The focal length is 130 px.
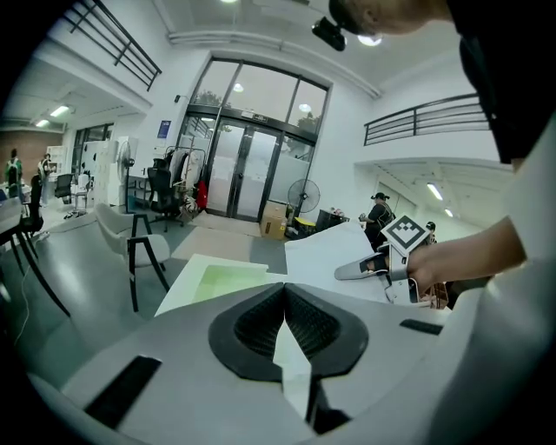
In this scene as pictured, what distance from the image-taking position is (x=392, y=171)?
3.19m

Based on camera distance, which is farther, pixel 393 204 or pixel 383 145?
pixel 393 204

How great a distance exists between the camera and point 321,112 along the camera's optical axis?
9.795ft

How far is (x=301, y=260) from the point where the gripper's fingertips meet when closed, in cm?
19.9

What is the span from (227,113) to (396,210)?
6417mm

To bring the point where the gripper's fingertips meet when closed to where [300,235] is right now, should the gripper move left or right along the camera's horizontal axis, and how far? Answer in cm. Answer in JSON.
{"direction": "right", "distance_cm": 37.2}

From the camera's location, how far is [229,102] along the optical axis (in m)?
2.47

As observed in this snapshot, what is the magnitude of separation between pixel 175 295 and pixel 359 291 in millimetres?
359

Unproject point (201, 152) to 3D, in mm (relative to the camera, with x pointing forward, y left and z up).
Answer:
(2422, 1743, 1498)

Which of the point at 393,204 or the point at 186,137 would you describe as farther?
the point at 393,204

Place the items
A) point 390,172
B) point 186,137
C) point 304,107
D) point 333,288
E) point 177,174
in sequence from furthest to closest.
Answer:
point 390,172, point 304,107, point 186,137, point 177,174, point 333,288

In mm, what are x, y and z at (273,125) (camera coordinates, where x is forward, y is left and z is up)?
(2808, 210, 2346)

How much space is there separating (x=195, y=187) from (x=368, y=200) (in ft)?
15.58

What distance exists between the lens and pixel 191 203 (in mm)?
2486

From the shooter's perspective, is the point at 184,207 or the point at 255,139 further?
the point at 255,139

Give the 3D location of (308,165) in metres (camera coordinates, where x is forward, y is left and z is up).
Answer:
(3.338, -0.727, 1.491)

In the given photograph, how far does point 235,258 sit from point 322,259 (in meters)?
1.65

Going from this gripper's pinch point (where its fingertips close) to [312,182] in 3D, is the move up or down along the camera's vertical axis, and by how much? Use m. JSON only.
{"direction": "up", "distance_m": 0.952}

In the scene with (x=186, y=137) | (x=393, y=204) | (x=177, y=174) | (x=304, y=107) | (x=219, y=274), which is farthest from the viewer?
(x=393, y=204)

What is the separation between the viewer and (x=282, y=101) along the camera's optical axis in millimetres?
2724

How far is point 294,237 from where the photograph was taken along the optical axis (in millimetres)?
2786

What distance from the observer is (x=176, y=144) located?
241.6 centimetres

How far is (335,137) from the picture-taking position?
2956mm

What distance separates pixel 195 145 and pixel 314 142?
118.67 inches

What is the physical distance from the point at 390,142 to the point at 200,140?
442.9 cm

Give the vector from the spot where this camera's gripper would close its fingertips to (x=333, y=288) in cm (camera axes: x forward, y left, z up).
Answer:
(12.1, -9.2, -7.8)

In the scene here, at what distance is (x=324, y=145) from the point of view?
2975 mm
